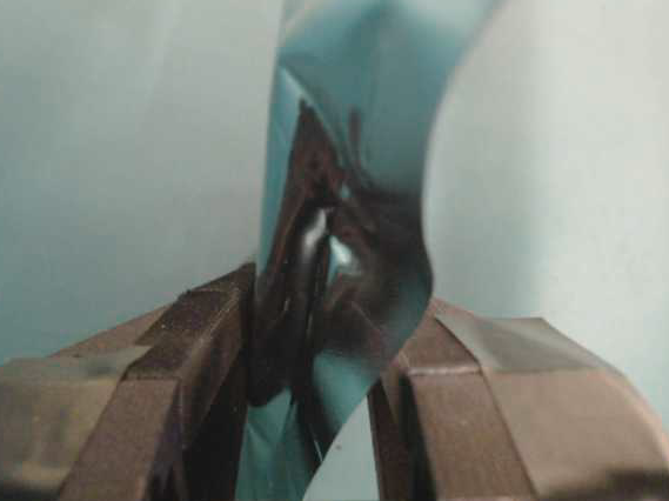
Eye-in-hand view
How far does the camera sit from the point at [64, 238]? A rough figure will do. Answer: 0.16 meters.
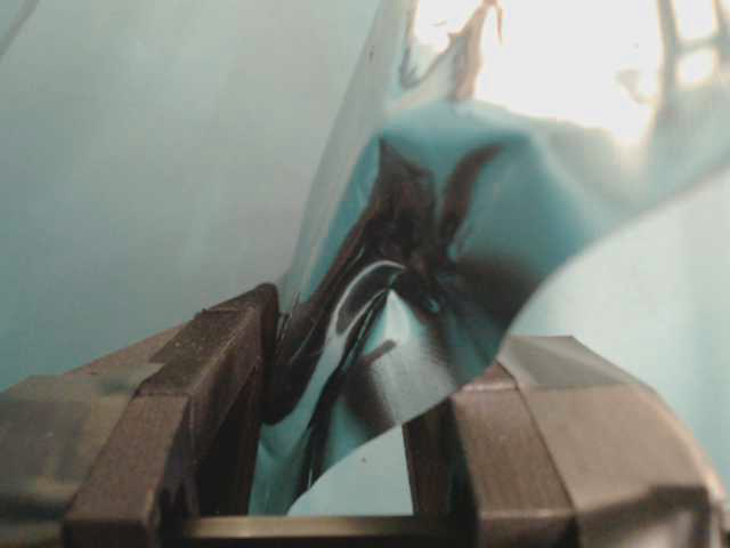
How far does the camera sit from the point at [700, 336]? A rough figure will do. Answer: 0.18 meters.
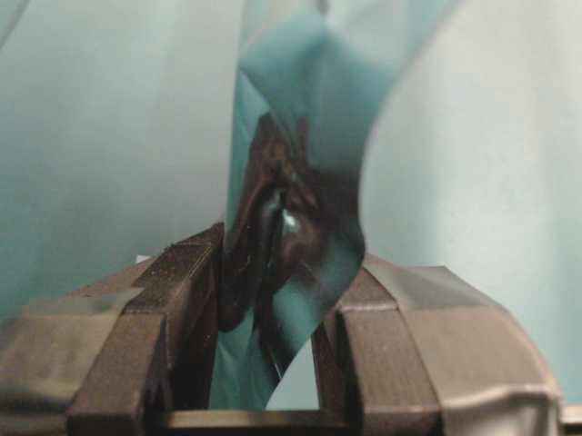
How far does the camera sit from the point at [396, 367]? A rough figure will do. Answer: 0.07 meters.
